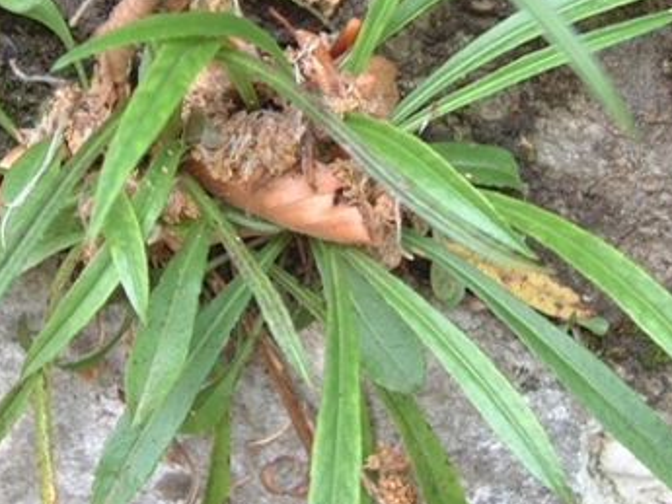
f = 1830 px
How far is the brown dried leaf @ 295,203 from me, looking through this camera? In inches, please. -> Approximately 16.3 inches.
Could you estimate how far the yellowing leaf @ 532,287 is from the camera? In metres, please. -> I'd estimate 0.456 metres.
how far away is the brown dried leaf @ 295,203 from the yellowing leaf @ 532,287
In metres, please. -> I'd say 0.076 metres.
